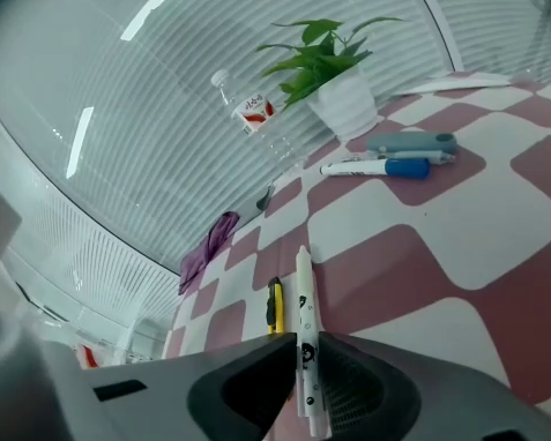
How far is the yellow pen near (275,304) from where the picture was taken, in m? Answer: 0.137 metres
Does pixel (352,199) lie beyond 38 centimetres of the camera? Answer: no
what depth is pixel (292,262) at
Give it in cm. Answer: 17.2 centimetres
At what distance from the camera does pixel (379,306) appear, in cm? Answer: 8.3 centimetres
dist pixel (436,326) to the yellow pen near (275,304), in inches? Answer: 4.6 inches
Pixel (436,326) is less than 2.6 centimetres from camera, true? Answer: no
